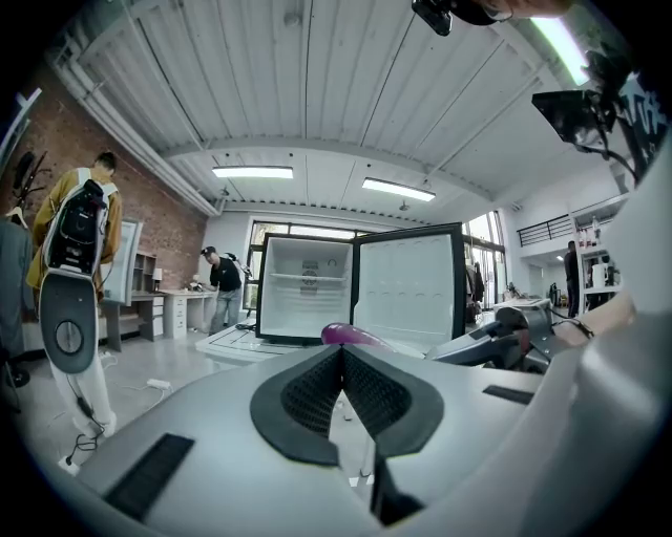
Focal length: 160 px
Query: Estimate the depth separation of the spot at pixel [484, 274] relative to the spot at pixel [454, 212]. (in meters) A rough figure will do. Just the number.
Result: 1.1
Query: Give me the range from the camera to the open fridge at pixel [306, 303]. (in meters) A rough figure will do. Just the number.
Result: 0.9
Query: How far away from the viewer does the spot at pixel [353, 220] sit? (in meters) A rough figure will do. Just the number.
Result: 3.8
Query: How far apart are the spot at pixel [347, 218] and the open fridge at pixel [306, 303] in real space, point to point? (in meters) A rough figure will do. Just the number.
Result: 3.2
Query: Which has the lower depth value, the spot at pixel [479, 207] or the spot at pixel [469, 314]?
Result: spot at pixel [479, 207]
